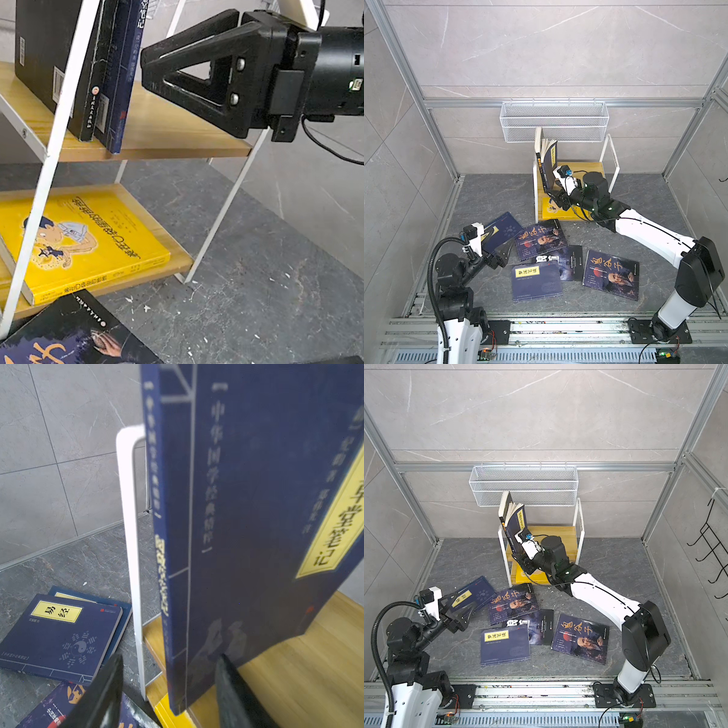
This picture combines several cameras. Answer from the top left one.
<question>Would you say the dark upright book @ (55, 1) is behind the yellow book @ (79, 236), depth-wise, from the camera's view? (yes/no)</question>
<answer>No</answer>
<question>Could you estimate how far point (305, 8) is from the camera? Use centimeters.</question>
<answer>~24.6 centimeters</answer>
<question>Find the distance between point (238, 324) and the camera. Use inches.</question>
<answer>~21.3 inches</answer>
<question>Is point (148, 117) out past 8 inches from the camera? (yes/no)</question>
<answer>Yes</answer>
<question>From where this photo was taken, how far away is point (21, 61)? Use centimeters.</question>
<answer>~36.6 centimeters</answer>
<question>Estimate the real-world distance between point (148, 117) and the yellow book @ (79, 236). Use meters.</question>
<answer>~0.162 meters</answer>
